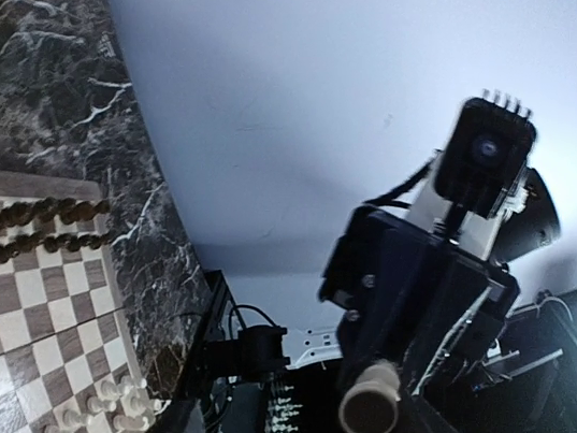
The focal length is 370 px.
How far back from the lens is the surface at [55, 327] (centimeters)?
26.9 centimeters
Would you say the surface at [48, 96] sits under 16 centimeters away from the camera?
no
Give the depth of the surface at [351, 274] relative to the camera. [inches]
7.8 inches
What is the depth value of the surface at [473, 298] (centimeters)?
14.2 centimeters
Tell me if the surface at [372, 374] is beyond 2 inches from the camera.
yes
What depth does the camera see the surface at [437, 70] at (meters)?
0.569 meters
